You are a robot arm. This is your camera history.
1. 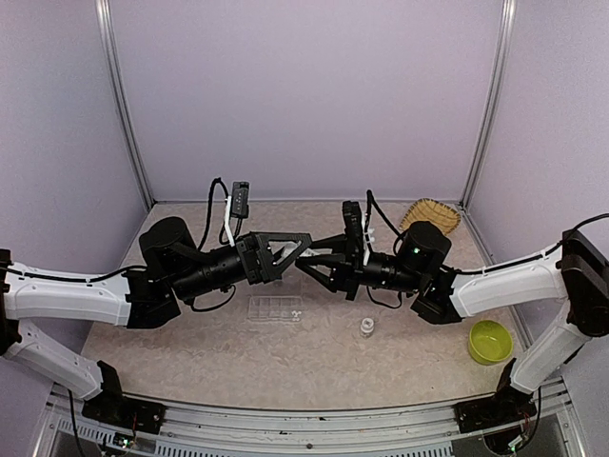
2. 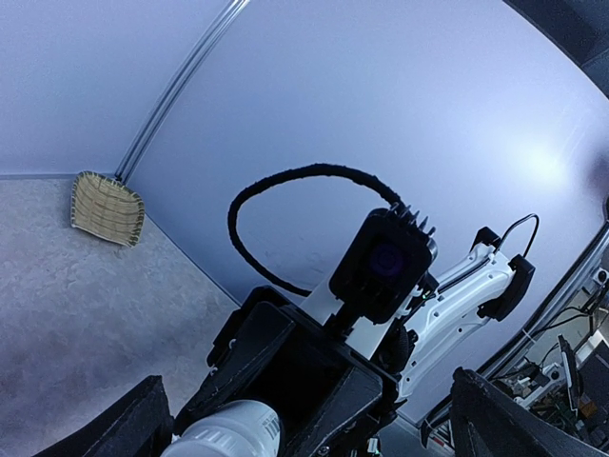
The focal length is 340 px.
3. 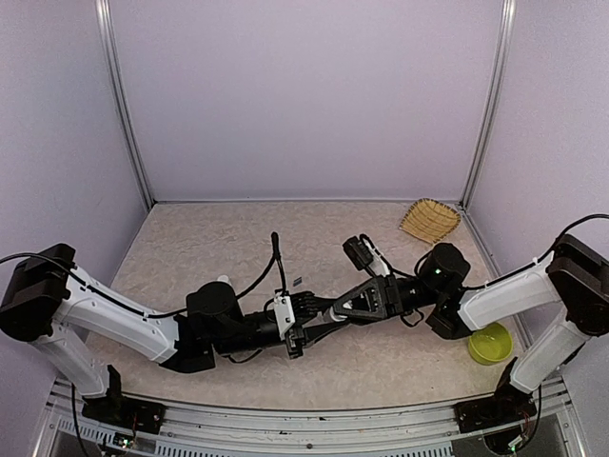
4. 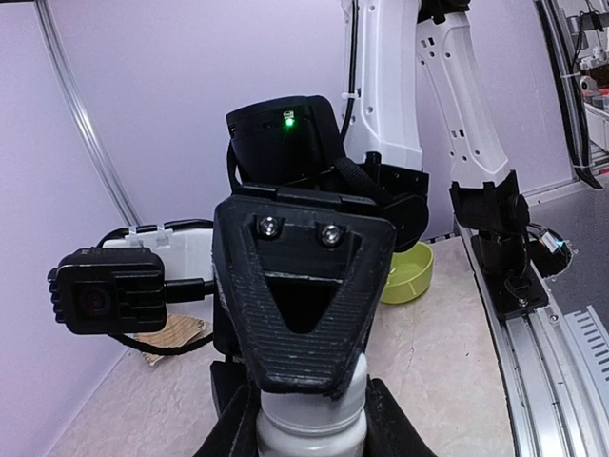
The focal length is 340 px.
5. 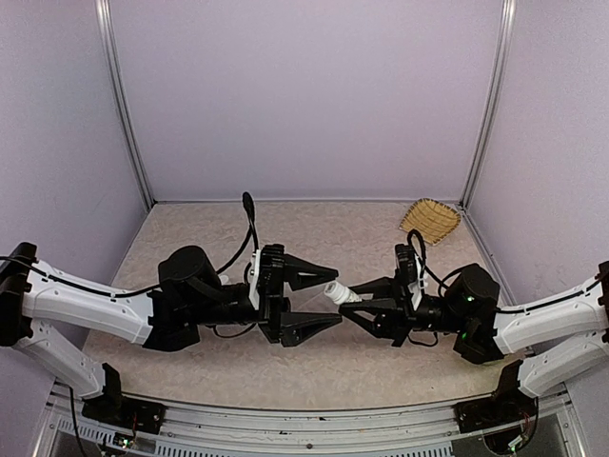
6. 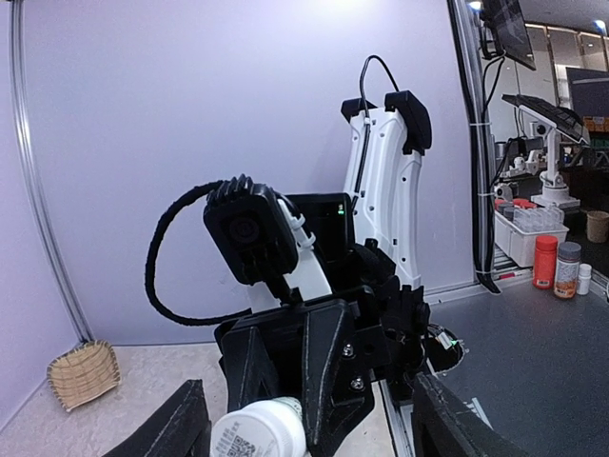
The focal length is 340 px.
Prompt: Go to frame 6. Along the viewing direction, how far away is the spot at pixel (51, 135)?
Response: About 623 millimeters.

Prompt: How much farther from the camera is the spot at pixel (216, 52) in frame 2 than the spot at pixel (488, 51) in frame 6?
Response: 307 millimeters.

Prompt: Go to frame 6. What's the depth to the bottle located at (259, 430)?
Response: About 90 millimeters.

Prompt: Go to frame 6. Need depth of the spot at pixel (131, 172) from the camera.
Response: About 651 millimeters.

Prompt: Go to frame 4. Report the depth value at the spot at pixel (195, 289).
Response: About 146 millimeters.

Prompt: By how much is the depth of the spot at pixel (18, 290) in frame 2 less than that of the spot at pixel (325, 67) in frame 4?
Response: 230 millimeters.

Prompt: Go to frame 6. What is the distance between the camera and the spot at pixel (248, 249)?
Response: About 166 millimeters.

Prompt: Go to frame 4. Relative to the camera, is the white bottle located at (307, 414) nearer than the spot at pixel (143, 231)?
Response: Yep.

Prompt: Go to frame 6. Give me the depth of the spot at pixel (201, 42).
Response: About 577 millimeters.

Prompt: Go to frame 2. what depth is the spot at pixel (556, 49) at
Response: About 544 millimeters.

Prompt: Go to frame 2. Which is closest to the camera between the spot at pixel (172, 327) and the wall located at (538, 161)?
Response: The spot at pixel (172, 327).

